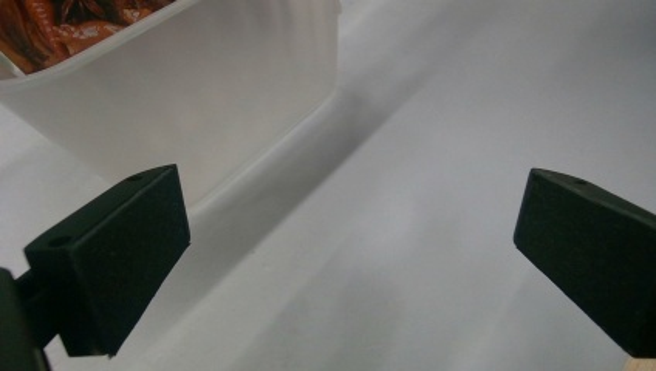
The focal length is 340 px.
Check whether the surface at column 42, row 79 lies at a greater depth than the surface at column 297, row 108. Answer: nope
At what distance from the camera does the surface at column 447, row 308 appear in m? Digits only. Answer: 0.134
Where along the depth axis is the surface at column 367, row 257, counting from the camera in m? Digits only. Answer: 0.149
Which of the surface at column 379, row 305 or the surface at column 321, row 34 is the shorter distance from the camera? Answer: surface at column 379, row 305
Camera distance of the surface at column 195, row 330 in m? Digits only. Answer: 0.140
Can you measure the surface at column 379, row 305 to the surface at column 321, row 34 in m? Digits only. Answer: 0.128
